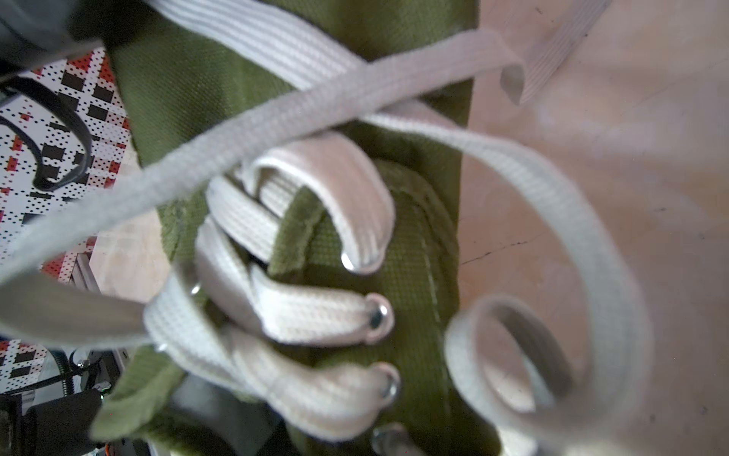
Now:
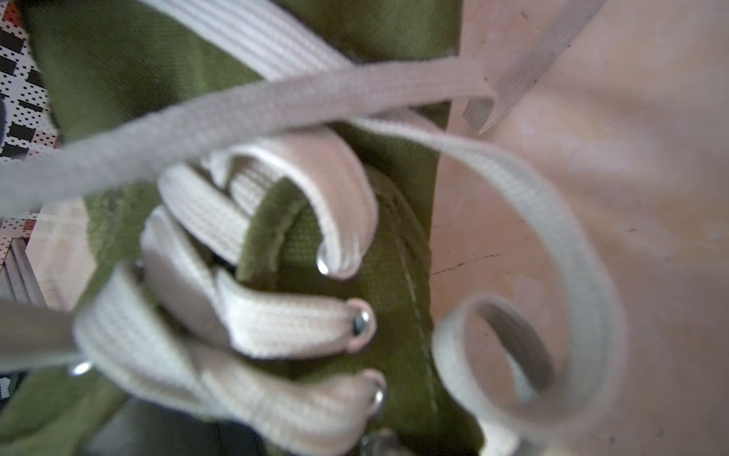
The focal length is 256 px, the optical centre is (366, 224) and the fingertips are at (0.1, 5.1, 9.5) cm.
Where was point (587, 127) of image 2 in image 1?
[609, 112]
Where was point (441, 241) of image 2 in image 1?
[467, 232]
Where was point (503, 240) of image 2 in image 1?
[528, 227]
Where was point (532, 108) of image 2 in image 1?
[552, 98]
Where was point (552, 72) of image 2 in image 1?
[571, 61]
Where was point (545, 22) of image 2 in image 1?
[560, 15]
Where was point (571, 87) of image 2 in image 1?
[592, 74]
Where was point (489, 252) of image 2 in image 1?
[516, 240]
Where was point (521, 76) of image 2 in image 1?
[545, 62]
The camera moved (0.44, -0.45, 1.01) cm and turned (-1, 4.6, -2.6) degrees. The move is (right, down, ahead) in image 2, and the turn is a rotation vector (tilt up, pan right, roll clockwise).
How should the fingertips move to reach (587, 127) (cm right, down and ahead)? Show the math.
Match in image 1: (609, 112)
Lens distortion: small
Without the rotation = (609, 112) rotated by (1, -4.6, 2.6) degrees = (579, 125)
Disparity in x = 579 - 587 = -8 px, too small to triangulate
Depth by eye ≈ 11.6 cm
Right of the camera ≈ 10.0 cm
Down from the camera ≈ -4.1 cm
From the fingertips = (right, down, depth) - fingertips = (10.0, -4.1, 11.6) - (0.1, 5.1, 9.5) = (9.9, -9.2, 2.1) cm
If I closed now, would that point be between the fingertips? no
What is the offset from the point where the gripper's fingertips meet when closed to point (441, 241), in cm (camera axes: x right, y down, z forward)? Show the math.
Match in image 1: (467, 232)
Lens distortion: small, but non-square pixels can throw off triangulation
Depth by eye ≈ 13.6 cm
Right of the camera = (x - centre x) · depth / focal length = (441 - 366) · 13.6 / 256 = 4.0 cm
Down from the camera = (y - centre y) · depth / focal length = (241 - 224) · 13.6 / 256 = 0.9 cm
From the fingertips = (right, down, depth) - fingertips = (4.0, 0.9, 13.6) - (0.1, 5.1, 9.5) = (3.9, -4.2, 4.1) cm
If I closed now, would that point be between the fingertips? no
